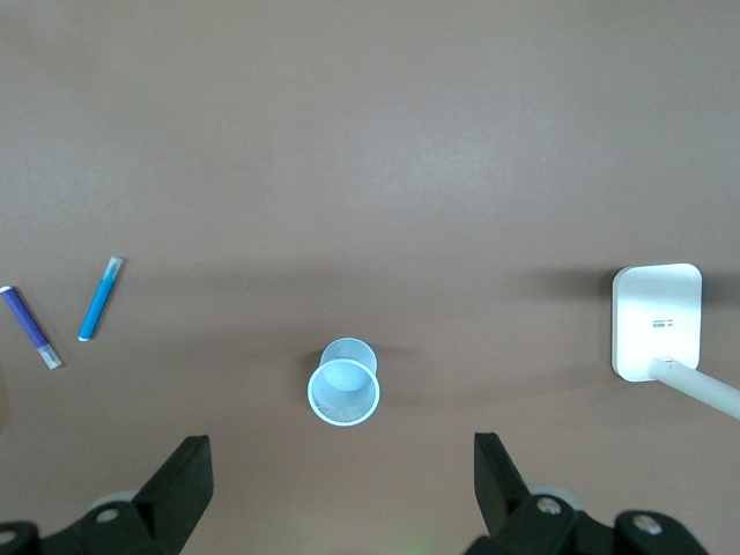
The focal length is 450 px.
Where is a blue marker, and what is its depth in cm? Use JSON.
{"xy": [102, 300], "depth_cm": 62.8}
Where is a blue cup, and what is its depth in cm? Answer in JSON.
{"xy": [343, 391], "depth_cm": 64.9}
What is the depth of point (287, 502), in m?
0.687
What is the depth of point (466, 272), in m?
0.631
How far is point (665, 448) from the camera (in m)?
0.674
